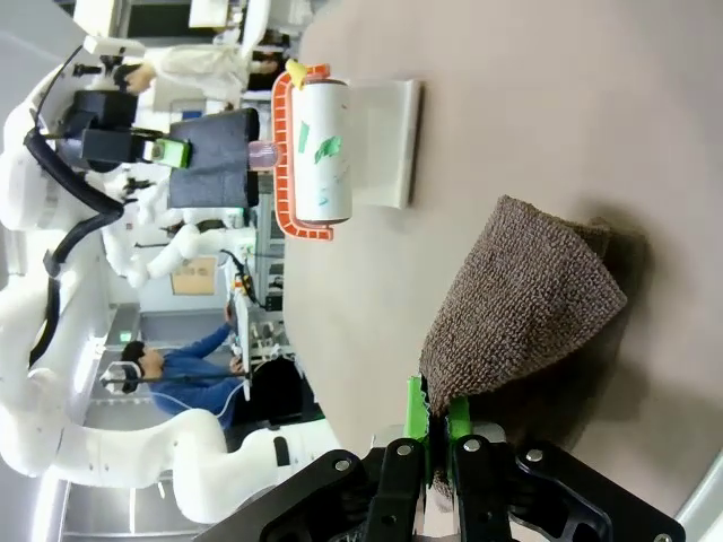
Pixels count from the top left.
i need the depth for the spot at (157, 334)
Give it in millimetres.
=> Estimated at 4878 millimetres.
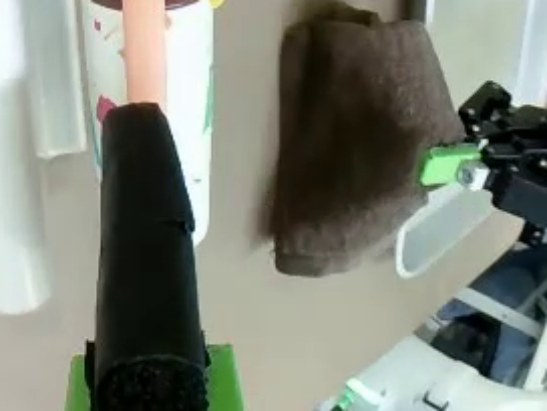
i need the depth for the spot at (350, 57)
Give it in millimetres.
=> Estimated at 412 millimetres.
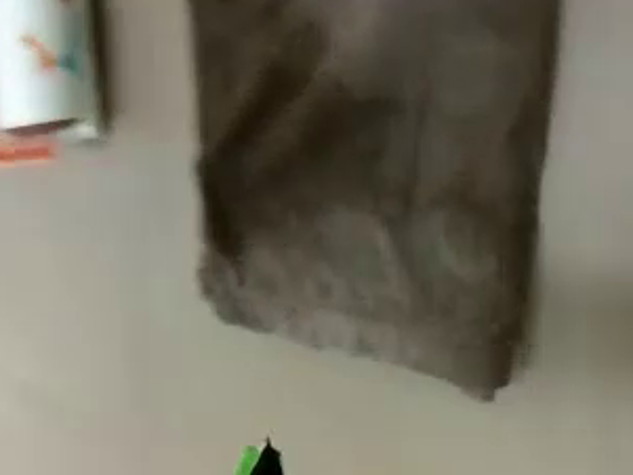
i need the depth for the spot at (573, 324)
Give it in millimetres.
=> Estimated at 247 millimetres.
